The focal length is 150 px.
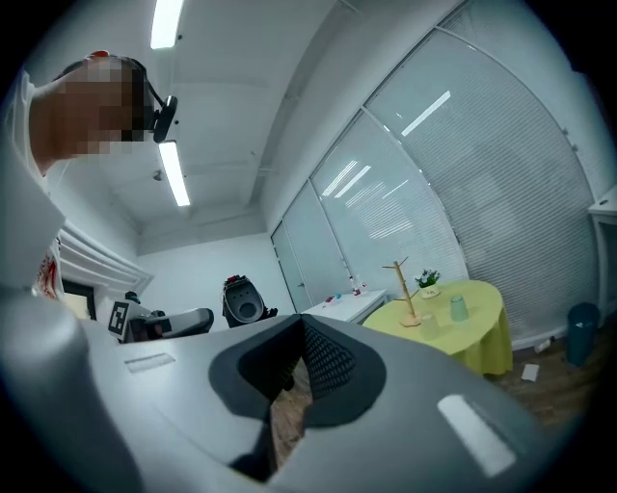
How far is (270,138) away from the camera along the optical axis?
2170 mm

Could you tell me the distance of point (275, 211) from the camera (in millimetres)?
2968

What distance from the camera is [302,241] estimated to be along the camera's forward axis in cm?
235.3

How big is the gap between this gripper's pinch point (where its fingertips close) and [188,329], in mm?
182

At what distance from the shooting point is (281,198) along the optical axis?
264.6 cm

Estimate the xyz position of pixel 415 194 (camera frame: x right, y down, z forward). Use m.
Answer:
(0.810, -0.376, 0.915)

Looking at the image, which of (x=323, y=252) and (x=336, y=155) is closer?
(x=336, y=155)

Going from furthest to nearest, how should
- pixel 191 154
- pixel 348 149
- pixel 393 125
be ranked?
pixel 191 154 > pixel 348 149 > pixel 393 125

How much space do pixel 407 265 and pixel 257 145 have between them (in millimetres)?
2688

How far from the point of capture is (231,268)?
3.013 m

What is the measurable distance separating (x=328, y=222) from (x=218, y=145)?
2.178 metres

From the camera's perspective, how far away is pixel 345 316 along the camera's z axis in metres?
1.013

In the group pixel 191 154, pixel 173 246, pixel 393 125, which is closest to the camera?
pixel 393 125

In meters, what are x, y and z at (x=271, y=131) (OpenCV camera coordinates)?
(-0.608, -1.918, 2.047)

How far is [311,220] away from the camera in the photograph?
202.5 centimetres

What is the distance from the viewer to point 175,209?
2.625 meters

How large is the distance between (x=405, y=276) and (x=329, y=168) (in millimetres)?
1391

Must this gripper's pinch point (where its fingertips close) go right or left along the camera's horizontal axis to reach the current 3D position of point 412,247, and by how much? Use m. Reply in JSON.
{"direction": "right", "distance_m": 0.848}

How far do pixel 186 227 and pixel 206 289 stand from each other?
152.3 centimetres

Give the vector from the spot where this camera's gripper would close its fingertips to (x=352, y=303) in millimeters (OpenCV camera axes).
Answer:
(418, 489, 1137)

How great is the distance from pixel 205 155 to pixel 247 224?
6.089 feet

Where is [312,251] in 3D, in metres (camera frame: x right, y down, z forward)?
(0.080, 0.106, 2.162)

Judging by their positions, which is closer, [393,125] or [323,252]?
[393,125]

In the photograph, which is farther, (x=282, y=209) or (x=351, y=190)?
(x=282, y=209)

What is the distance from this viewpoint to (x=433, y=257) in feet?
2.903

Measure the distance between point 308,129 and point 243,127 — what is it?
1.036 m

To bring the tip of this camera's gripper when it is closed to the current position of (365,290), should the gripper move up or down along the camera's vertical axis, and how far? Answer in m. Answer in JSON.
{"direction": "down", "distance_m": 0.371}
